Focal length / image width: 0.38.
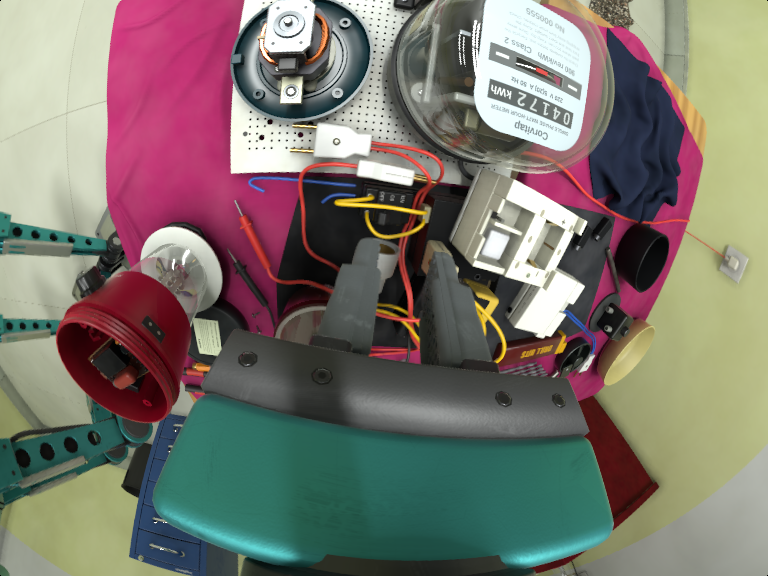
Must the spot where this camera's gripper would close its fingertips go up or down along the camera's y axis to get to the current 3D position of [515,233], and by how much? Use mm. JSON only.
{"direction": "up", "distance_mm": 29}

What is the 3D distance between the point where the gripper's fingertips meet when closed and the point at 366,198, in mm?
85

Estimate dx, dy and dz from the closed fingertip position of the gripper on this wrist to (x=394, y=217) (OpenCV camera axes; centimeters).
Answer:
(-0.1, -4.7, 7.7)

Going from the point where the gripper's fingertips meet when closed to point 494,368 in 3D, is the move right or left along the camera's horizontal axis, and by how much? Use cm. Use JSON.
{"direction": "right", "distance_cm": 2.4}

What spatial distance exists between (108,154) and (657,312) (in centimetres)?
132.1

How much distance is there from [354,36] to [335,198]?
13.9 cm

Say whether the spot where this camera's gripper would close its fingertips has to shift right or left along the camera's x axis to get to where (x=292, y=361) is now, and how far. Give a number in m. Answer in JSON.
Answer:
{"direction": "left", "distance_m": 0.030}

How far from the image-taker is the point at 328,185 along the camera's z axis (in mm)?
234

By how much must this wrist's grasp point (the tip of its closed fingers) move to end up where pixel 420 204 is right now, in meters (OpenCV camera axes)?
(0.022, -0.061, 0.087)

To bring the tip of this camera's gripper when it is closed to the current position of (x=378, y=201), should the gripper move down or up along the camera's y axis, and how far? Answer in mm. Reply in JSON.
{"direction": "up", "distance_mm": 58}

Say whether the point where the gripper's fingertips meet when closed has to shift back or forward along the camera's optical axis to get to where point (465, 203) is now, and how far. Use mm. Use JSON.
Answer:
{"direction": "forward", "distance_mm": 66}

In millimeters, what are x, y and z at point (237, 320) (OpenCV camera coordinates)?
(-152, 34, 272)

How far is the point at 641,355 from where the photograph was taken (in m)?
0.457

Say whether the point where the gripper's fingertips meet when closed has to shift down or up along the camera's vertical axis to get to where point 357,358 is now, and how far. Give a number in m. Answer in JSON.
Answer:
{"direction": "down", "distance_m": 0.027}

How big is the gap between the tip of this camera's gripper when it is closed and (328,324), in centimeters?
7.4

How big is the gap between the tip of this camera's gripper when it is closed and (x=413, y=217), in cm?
11.0

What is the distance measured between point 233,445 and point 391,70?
20.7 cm

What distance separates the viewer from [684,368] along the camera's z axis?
53.8cm

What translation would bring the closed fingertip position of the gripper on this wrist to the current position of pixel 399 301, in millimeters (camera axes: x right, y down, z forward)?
(7, 25, 154)

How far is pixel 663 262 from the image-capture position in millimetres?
298
